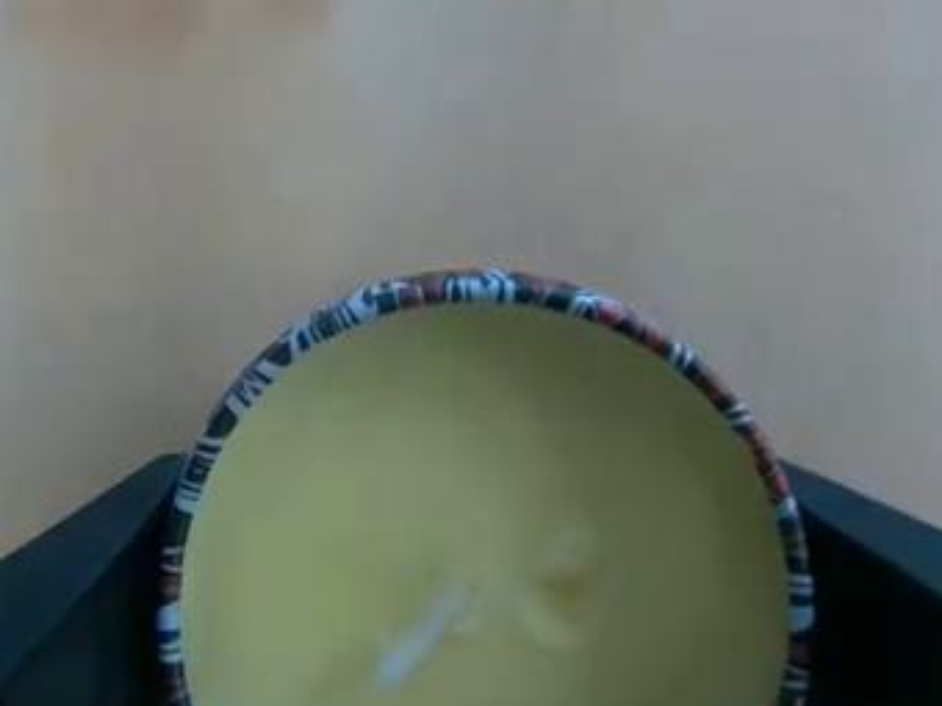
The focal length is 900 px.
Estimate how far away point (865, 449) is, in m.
0.11
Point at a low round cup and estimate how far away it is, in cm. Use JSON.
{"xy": [483, 566], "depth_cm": 8.7}
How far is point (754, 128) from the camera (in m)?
0.11
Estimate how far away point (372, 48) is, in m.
0.11
